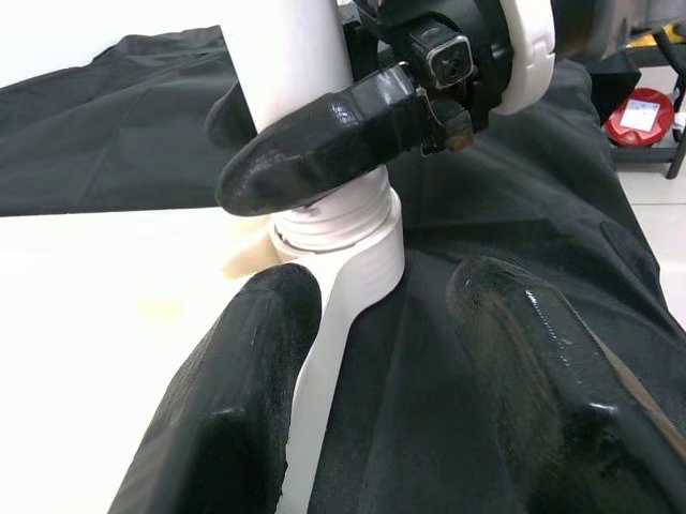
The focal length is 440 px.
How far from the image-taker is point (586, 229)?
201 millimetres

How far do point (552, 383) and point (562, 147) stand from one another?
0.217 meters

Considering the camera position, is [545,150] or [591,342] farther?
[545,150]

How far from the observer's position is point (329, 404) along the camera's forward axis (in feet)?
0.564

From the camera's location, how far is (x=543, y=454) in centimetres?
6.1

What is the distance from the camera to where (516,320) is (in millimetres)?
68

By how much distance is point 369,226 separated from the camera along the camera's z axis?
18.3 cm

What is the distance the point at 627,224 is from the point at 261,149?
181 millimetres

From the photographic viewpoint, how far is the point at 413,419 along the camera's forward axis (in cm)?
17.1

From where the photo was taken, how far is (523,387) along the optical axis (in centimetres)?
6.4

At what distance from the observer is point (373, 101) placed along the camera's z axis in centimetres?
12.2

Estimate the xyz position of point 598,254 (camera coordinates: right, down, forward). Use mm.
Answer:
(115, -1, 195)

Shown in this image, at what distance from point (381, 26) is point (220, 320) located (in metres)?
0.101

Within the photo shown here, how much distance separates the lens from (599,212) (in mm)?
210

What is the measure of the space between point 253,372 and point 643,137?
1.220m

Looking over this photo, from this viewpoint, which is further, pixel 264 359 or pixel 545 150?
pixel 545 150

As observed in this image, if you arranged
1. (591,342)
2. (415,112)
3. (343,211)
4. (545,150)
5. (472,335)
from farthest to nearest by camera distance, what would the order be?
1. (545,150)
2. (343,211)
3. (415,112)
4. (472,335)
5. (591,342)

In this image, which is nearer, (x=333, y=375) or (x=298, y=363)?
(x=298, y=363)

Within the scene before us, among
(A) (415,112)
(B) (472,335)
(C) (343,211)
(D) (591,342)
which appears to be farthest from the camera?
(C) (343,211)

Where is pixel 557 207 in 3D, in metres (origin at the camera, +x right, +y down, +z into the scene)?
(0.106, -0.025, 0.215)

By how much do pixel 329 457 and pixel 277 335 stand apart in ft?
0.378

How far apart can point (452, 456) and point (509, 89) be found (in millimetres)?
128

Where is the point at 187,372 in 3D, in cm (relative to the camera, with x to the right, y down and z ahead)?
(-2.3, 1.7, 6.4)
